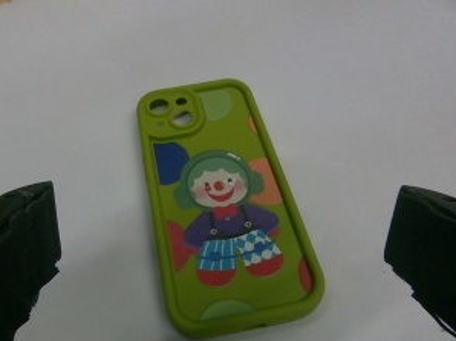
The phone case is at a depth of 160 millimetres.
Side to side, the width of the phone case is about 74 millimetres.
